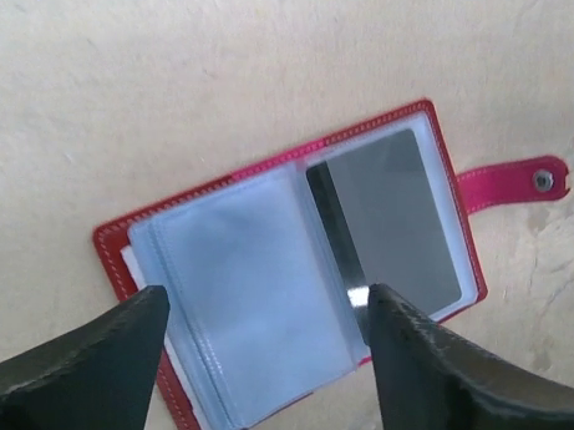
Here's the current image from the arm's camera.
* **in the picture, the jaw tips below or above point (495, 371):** Above.
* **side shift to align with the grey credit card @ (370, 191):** Right by 4.2 cm.
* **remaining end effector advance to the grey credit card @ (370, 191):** 6.8 cm.
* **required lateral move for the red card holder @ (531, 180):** Right.
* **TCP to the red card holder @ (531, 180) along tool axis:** 7.6 cm.
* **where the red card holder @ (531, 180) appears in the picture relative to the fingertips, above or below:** Above.
